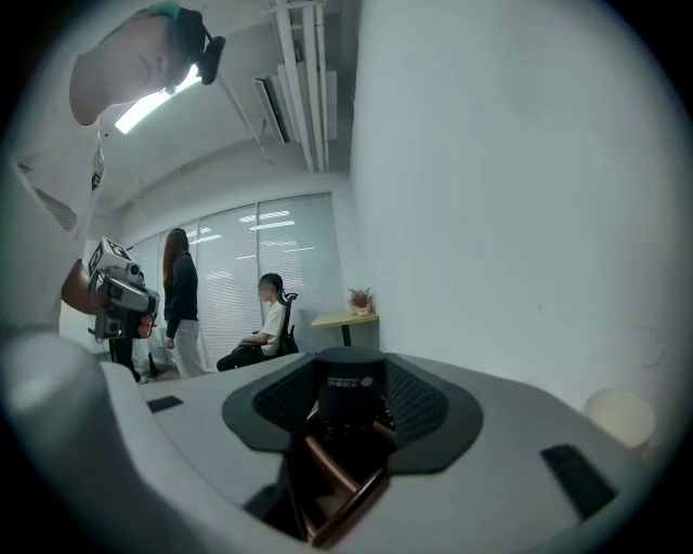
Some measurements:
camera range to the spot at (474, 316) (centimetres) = 31.0
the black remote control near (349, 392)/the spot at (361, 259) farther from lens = spot at (361, 259)
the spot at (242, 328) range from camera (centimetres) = 194.8
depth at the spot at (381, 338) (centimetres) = 142.7
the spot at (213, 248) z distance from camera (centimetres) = 203.0
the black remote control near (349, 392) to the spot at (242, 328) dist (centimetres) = 245.5
